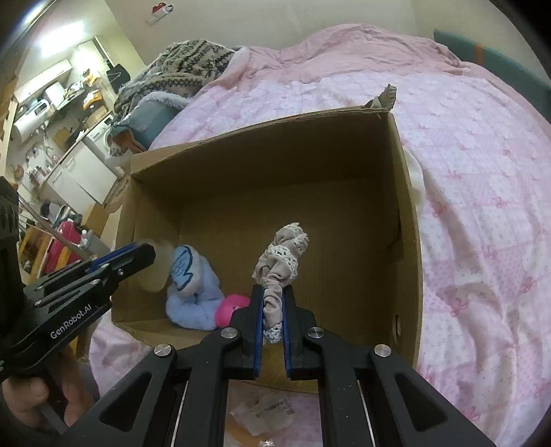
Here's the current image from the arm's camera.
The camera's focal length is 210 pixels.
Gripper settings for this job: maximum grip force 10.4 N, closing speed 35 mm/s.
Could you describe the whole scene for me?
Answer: An open cardboard box sits on a bed with a pale pink floral cover, holding a light blue soft item, a bright pink object and a whitish rounded object. A black gripper reaches in from the bottom with a twisted beige and white piece between its jaws, and a crinkled clear plastic piece lies in front of the box. A cluttered room with white cabinets shows in the background at the left, and part of a hand is visible at the lower left.
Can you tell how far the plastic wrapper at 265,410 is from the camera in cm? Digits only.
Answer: 14.3
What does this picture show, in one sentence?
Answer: A black gripper holds a twisted beige and white piece in front of an open cardboard box with a few small items inside, on a bed with a pink floral cover.
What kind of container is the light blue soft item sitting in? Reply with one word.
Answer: Box
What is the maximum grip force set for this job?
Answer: 10.4 N
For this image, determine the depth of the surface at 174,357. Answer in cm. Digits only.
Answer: 6.1
